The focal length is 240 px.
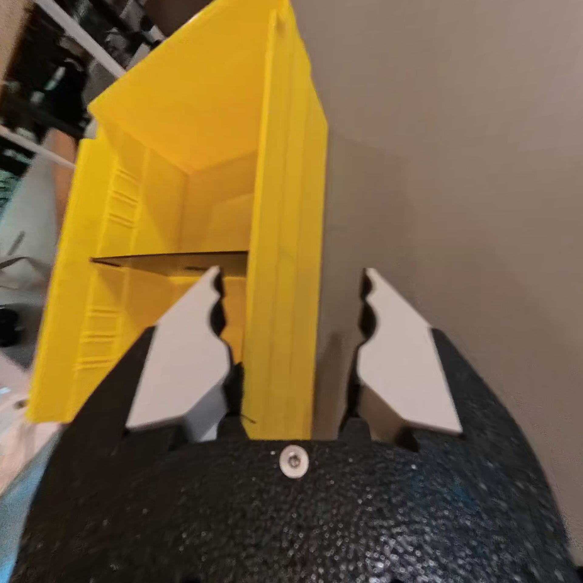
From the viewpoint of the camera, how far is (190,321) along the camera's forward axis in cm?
9.1

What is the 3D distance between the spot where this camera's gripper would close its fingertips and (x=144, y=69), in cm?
18.9

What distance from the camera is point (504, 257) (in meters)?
0.142

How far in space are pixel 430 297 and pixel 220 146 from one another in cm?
23.4

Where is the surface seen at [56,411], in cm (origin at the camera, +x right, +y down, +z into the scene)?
(-17.4, 8.8, 18.1)

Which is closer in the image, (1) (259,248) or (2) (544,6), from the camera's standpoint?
(1) (259,248)

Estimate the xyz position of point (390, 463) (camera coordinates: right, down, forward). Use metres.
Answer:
(0.020, 0.035, 0.049)

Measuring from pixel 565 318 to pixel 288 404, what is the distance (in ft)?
0.497

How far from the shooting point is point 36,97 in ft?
5.181

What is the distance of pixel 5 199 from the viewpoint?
1662 millimetres

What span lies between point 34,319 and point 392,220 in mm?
509

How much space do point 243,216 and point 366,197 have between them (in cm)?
11.3

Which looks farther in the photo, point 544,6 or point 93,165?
point 93,165

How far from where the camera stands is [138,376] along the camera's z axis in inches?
2.78

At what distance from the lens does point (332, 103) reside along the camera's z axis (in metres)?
0.218

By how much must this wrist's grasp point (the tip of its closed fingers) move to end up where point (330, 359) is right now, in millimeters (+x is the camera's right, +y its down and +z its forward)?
(29, 66, 32)

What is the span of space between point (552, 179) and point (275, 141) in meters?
0.156

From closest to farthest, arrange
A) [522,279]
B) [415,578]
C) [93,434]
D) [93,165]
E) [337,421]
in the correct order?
[415,578], [93,434], [522,279], [337,421], [93,165]

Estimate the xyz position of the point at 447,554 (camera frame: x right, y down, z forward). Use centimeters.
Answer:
(2.5, 4.2, 3.9)

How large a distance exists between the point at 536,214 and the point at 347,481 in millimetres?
176

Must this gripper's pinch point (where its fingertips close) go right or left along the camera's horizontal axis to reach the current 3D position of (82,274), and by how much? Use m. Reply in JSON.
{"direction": "left", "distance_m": 0.170}

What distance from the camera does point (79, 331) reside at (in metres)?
0.194

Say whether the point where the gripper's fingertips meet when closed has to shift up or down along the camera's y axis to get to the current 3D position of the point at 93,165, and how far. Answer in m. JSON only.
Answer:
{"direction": "up", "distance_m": 0.092}

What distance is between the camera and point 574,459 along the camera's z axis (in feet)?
0.385

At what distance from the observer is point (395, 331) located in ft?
0.287

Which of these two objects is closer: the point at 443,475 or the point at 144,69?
the point at 443,475

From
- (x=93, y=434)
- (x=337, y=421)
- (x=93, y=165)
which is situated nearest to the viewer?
(x=93, y=434)
